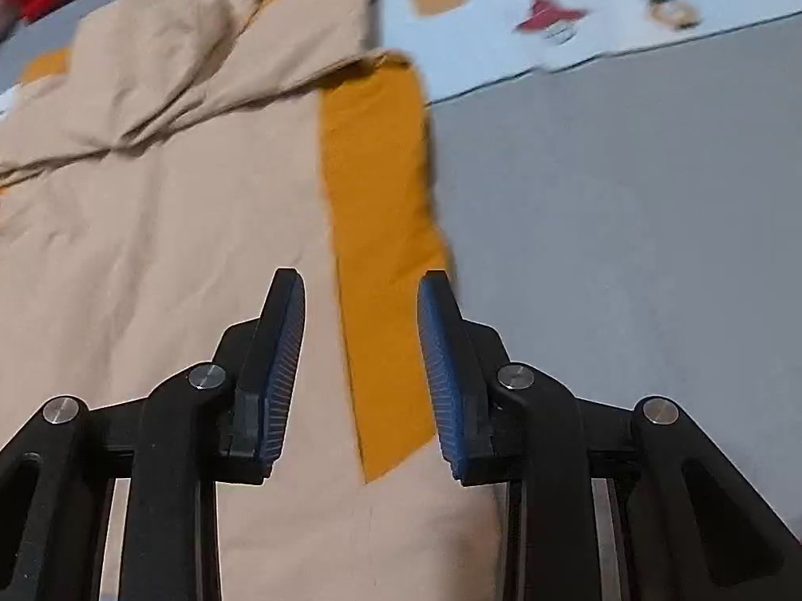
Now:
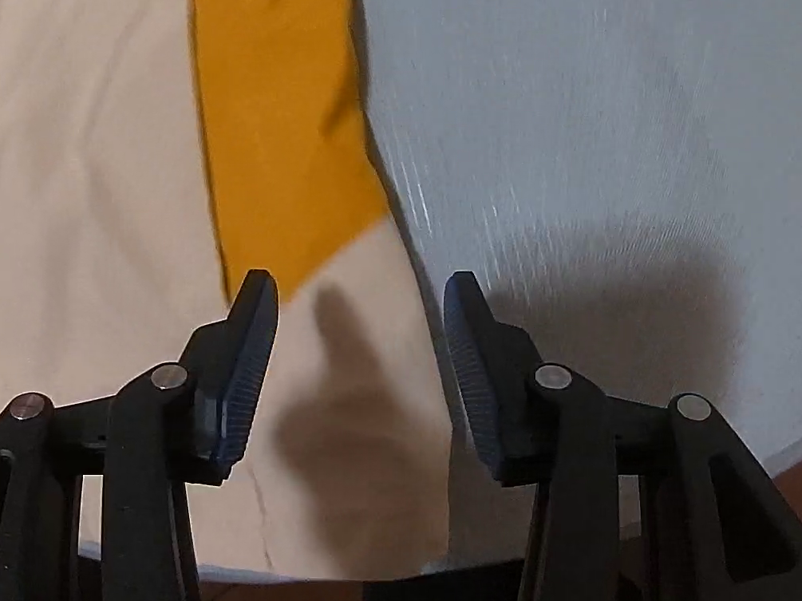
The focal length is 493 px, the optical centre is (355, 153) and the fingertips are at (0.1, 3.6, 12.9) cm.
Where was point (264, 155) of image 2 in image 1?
[391, 373]
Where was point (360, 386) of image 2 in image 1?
[446, 505]
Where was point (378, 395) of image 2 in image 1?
[457, 510]
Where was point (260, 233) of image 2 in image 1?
[385, 422]
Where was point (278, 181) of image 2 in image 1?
[400, 390]
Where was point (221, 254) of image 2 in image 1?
[358, 433]
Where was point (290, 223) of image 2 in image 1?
[404, 418]
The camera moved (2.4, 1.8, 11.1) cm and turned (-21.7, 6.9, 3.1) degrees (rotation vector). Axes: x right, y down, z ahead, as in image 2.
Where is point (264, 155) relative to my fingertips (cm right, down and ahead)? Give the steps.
Match in image 1: (391, 373)
Lens distortion: too large to triangulate
Estimated depth ≈ 17.5 cm
Right of the camera = (x − centre x) × depth / focal length = (264 − 355) × 17.5 / 493 = -3.2 cm
Down from the camera = (y − centre y) × depth / focal length = (155 − 153) × 17.5 / 493 = 0.1 cm
Offset = (right, down, depth) − fingertips = (-3.2, 0.1, 17.5) − (0.1, 3.6, 12.9) = (-3.3, -3.5, 4.6) cm
Between the fingers? no
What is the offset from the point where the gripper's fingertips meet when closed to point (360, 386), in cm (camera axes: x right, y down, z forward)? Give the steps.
Match in image 1: (446, 505)
Lens distortion: too large to triangulate
Estimated depth ≈ 13.7 cm
Right of the camera ≈ 0.2 cm
Down from the camera ≈ 7.0 cm
Offset = (right, down, depth) − fingertips = (0.2, 7.0, 13.7) − (0.1, 3.6, 12.9) = (0.1, 3.4, 0.8) cm
Between the fingers? no
